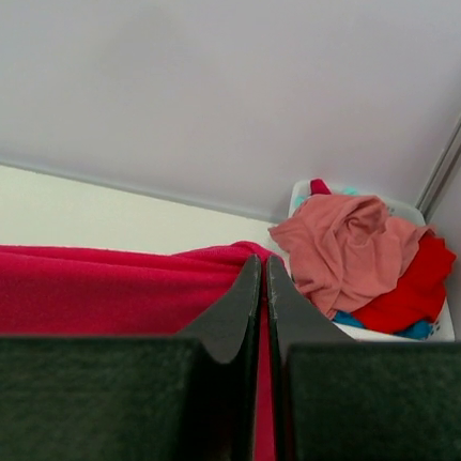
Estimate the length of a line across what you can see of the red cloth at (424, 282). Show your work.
Actual span ≈ 17.2 cm
Edges: (380, 331), (453, 252)
Span in pixels = sqrt((453 - 380)^2 + (331 - 252)^2) = 108 px
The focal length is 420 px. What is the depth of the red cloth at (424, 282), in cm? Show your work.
Depth = focal length * actual span / span in pixels = 420 * 17.2 / 108 = 66.9 cm
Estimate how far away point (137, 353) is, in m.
0.033
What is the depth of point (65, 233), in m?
0.766
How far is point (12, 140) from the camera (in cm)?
87.3
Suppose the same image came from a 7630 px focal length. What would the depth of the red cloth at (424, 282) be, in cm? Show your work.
Depth = focal length * actual span / span in pixels = 7630 * 17.2 / 108 = 1215.1 cm
